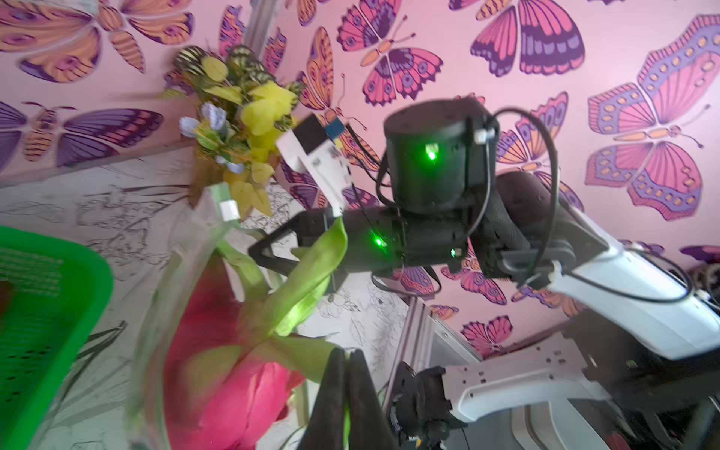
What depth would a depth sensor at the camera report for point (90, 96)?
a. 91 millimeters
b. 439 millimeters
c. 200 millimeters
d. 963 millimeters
b
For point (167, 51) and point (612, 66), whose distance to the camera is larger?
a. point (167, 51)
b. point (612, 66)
a
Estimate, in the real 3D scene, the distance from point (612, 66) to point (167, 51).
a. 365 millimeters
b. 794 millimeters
b
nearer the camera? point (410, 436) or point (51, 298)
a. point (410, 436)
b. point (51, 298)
b
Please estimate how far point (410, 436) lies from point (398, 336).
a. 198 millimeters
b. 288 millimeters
a
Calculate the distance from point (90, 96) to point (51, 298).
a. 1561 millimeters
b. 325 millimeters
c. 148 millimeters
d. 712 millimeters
b
